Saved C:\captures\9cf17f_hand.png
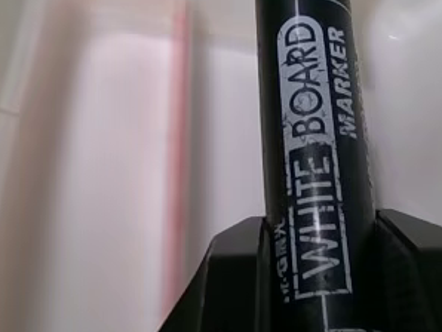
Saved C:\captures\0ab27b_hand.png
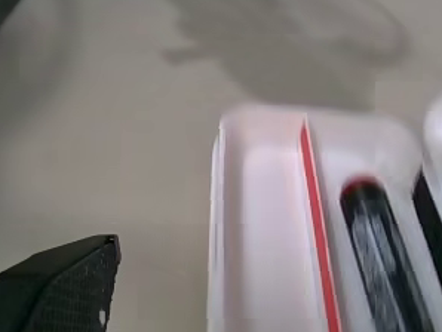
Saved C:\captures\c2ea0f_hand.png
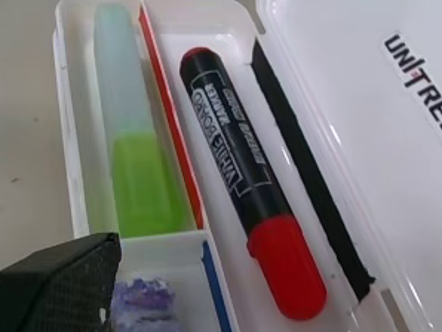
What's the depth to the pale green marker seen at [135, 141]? Somewhere near 216 millimeters.
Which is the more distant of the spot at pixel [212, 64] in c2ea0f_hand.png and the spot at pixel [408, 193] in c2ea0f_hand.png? The spot at pixel [212, 64] in c2ea0f_hand.png is further away.
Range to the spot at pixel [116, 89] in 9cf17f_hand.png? Looks like 167 millimeters.
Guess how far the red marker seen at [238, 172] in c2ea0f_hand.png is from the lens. Maybe 210 millimeters.
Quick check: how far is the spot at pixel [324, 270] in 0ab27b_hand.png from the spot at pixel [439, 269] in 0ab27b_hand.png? I'd say 44 millimeters.
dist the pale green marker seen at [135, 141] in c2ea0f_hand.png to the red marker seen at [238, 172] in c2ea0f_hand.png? Estimated: 39 millimeters.
